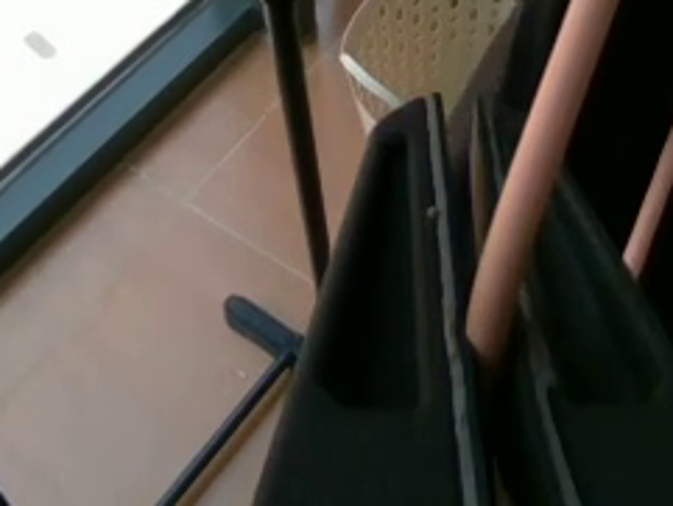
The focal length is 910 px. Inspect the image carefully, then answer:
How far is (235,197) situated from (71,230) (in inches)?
9.88

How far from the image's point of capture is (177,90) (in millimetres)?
1486

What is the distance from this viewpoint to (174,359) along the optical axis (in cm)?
127.3

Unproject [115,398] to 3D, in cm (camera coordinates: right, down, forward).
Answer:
(-29.2, 19.2, 125.2)

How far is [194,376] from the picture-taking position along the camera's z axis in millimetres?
1258

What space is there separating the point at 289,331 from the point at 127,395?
0.757 ft

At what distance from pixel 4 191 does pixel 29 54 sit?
0.689 ft

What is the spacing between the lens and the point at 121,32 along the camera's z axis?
1.48 meters

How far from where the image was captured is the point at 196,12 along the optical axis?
154.2 cm

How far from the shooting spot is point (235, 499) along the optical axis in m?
1.17

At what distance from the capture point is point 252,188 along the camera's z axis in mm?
1405

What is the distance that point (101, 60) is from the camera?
1480mm

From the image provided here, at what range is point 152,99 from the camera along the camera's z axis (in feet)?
4.77

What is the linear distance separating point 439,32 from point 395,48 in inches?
3.24

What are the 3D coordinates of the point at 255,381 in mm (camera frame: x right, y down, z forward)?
(-106, 170, 1245)

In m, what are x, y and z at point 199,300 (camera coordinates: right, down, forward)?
(-0.192, 0.065, 1.317)

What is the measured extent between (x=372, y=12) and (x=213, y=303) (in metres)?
0.47
